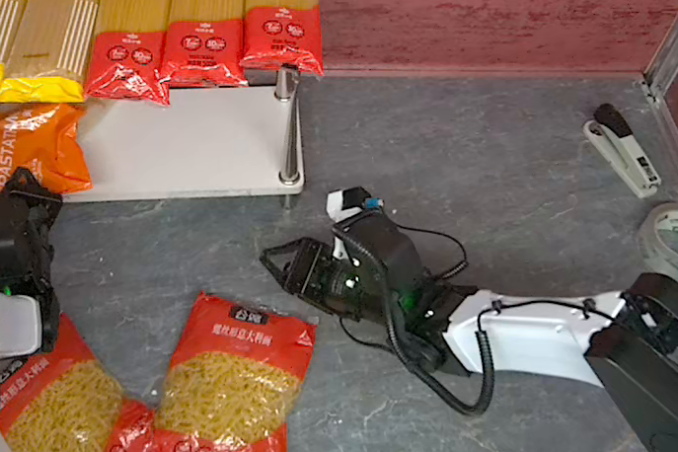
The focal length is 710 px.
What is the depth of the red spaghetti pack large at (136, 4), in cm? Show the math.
Physical span: about 8.6 cm
Edge pixels: (97, 2), (175, 7)
Apparent span = sqrt((175 - 97)^2 + (7 - 2)^2) = 78 px
Distance = focal length * physical span / apparent span = 710 * 8.6 / 78 = 78.3 cm
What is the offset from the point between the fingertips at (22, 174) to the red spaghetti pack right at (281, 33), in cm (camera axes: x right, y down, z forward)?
34.5, -15.8, -19.1
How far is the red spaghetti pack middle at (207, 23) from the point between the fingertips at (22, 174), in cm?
36.8
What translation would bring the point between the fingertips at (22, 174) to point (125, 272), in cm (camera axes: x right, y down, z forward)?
12.7, 13.9, 4.7
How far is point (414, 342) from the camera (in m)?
0.694
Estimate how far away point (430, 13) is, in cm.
115.6
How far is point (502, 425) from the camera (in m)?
0.865
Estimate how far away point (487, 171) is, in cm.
111.7
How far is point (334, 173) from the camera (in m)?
1.112
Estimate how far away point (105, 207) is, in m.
1.058
